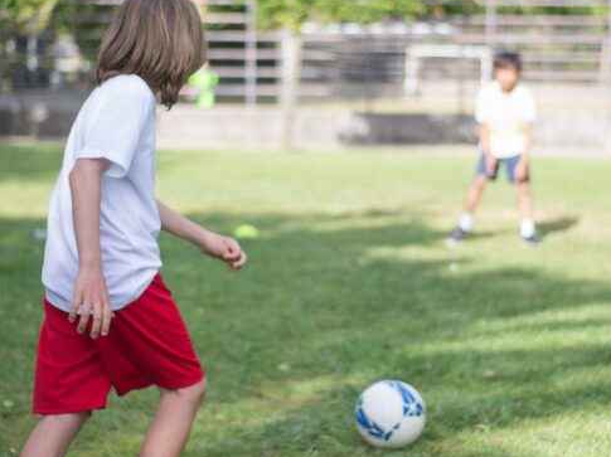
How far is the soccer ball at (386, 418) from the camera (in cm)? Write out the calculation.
Edges: (354, 414), (427, 414)
Actual size ≈ 26.9 cm
Size in pixels = 427 - 354 = 73 px
Focal length ≈ 1040 px
Depth = focal length · actual size / size in pixels = 1040 · 26.9 / 73 = 383.2 cm
